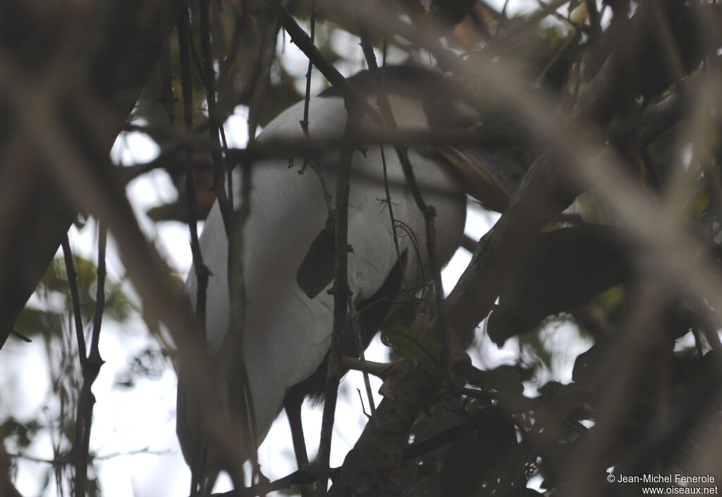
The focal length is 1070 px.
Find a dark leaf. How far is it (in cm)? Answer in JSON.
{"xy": [558, 276], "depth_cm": 89.1}
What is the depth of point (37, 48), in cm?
71.2
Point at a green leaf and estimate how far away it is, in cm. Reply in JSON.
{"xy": [412, 343], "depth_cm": 90.0}
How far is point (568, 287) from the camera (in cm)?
88.9
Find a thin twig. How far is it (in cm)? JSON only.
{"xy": [411, 182], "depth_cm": 89.3}
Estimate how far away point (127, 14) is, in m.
0.69
